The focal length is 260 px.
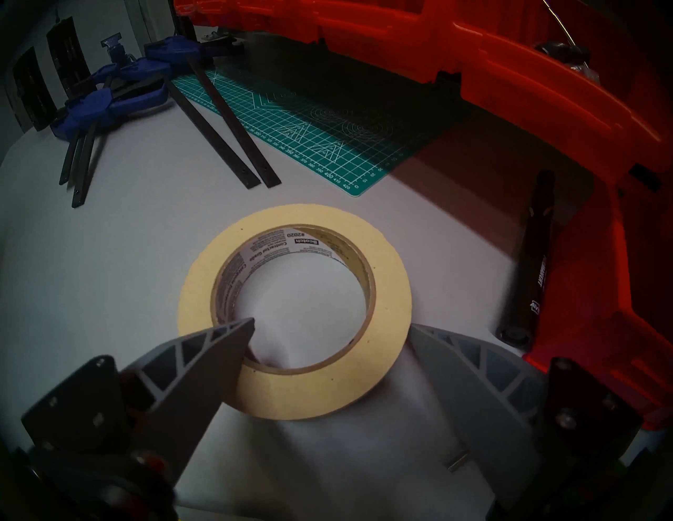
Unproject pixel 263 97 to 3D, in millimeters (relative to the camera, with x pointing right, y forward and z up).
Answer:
(-84, 295, 198)

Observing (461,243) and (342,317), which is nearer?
(342,317)

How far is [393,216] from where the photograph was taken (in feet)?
0.596

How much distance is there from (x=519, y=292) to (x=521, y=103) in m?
0.094

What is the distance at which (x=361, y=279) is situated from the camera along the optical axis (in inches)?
5.65

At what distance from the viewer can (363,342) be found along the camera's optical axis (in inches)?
4.05

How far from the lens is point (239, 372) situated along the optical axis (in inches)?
3.91

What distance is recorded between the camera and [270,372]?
0.099m

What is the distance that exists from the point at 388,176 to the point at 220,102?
21.1 cm

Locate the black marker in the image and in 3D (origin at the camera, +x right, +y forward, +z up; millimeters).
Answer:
(532, 261), at (118, 138, -2)

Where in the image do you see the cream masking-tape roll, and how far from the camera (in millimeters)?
[390, 269], 122 millimeters

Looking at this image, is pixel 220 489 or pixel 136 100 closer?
pixel 220 489

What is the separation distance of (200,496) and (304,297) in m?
0.111

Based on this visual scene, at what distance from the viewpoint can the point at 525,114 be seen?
0.090 m

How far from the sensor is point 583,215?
0.399ft

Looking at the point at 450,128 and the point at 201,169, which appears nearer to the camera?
the point at 201,169

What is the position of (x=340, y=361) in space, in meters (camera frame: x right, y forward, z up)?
(0.003, 0.099, -0.041)

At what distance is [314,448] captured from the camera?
0.106 metres

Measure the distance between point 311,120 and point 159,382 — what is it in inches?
10.40

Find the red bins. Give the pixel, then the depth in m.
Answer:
(546, 108), 0.078 m
